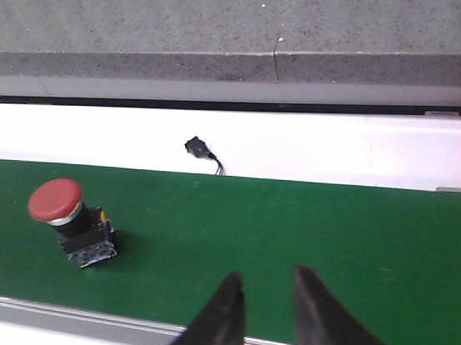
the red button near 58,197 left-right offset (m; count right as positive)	-0.15
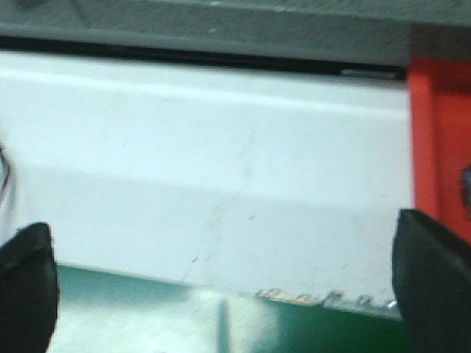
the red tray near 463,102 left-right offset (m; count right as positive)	0.17
